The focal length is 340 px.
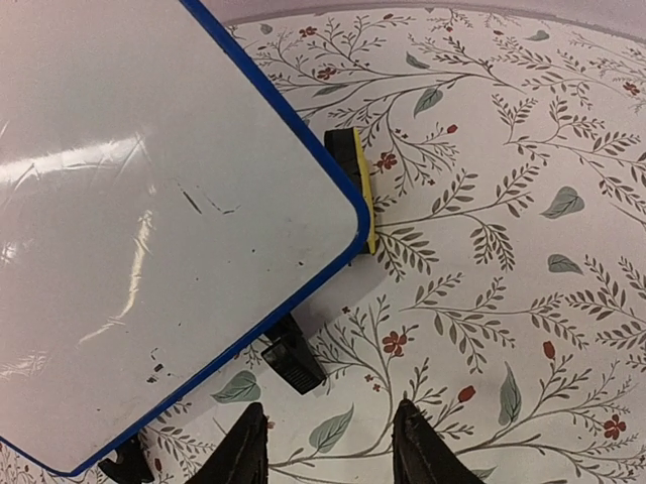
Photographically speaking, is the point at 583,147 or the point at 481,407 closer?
the point at 481,407

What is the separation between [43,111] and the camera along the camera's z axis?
0.096 m

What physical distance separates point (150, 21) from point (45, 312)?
13.0 cm

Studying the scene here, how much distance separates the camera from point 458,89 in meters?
0.221

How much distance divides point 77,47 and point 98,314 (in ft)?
0.360

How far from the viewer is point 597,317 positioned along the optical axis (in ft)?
0.472

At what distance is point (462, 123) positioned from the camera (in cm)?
21.0

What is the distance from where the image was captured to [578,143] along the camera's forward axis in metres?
0.180

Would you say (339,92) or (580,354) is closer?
(580,354)

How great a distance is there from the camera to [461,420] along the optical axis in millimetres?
149

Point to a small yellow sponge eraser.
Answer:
[358,186]

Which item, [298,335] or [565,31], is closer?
[298,335]

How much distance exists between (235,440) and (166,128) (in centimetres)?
10.1

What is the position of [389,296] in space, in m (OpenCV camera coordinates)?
(0.035, 0.031, 0.184)

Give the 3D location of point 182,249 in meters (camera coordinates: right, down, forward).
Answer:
(-0.054, 0.003, 0.124)

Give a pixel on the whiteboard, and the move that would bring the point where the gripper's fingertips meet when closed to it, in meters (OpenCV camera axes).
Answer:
(132,202), offset (-0.072, -0.066, 0.020)

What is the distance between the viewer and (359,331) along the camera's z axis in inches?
7.14

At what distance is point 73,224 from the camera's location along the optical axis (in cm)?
11.1

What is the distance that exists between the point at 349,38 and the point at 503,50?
0.134 metres
